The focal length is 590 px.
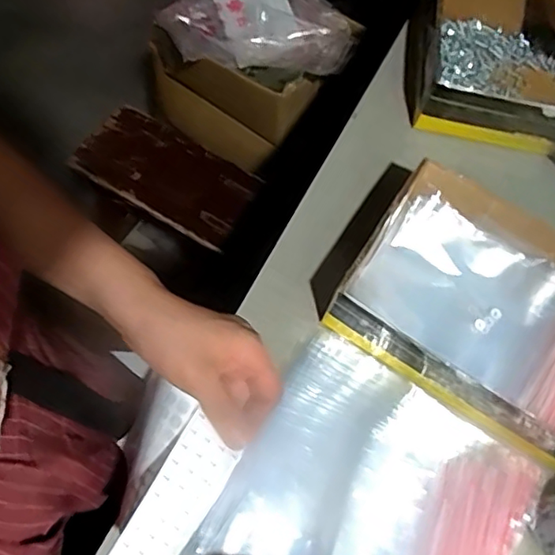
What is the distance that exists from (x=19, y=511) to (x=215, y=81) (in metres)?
0.875

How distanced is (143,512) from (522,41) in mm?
664

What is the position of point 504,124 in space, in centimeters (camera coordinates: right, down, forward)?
(24.2, -16.4, 63.6)

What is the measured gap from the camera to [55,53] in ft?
6.390

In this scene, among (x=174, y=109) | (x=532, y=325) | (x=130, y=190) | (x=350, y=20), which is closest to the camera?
(x=532, y=325)

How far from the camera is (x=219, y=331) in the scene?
1.292 ft

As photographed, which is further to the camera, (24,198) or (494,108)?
(494,108)

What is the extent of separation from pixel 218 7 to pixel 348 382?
0.778 meters

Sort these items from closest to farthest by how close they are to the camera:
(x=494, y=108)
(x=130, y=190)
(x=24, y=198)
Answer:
(x=24, y=198), (x=494, y=108), (x=130, y=190)

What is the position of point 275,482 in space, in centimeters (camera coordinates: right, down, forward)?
(-0.1, 16.8, 48.6)

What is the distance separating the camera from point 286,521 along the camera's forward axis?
47.1cm

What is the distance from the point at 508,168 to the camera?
66.8 cm

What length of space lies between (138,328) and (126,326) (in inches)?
0.40

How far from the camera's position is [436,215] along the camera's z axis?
58.9cm

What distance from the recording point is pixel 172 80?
116.7cm

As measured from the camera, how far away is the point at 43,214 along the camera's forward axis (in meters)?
0.407

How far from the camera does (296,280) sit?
0.577 meters

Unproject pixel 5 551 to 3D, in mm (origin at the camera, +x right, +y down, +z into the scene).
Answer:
(-171, 172, 370)

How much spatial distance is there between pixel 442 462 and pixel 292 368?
14.9cm

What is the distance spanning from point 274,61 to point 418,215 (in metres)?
0.511

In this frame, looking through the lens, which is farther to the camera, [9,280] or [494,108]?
[494,108]

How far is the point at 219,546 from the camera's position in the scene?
463mm

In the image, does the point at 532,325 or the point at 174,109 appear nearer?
the point at 532,325
